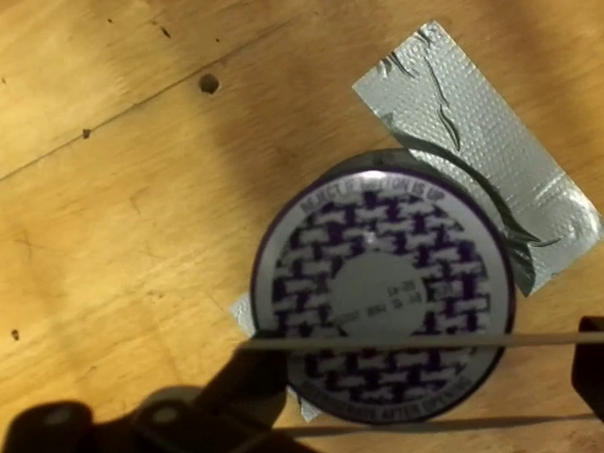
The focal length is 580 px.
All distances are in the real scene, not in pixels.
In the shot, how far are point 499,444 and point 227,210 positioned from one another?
175 mm

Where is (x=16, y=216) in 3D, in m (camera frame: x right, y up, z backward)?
(-0.151, 0.005, -0.312)

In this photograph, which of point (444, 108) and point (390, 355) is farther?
point (444, 108)

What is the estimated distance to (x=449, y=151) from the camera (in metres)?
0.274

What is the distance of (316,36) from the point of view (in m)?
0.284

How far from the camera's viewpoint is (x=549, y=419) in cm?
27.0

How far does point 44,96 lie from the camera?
0.309 metres

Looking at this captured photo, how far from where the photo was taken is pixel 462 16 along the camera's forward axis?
272mm

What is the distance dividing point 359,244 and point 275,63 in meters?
0.166

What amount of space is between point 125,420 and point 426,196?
8.5 cm

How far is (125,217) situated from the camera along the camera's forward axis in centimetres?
30.2

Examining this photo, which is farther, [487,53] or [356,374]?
[487,53]

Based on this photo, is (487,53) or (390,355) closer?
(390,355)

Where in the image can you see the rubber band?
[438,343]

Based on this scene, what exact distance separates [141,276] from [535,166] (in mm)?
200

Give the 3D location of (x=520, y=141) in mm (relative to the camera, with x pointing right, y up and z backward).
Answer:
(101, 39, -269)

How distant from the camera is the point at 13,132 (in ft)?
1.024

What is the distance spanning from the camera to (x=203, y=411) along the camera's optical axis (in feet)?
0.357
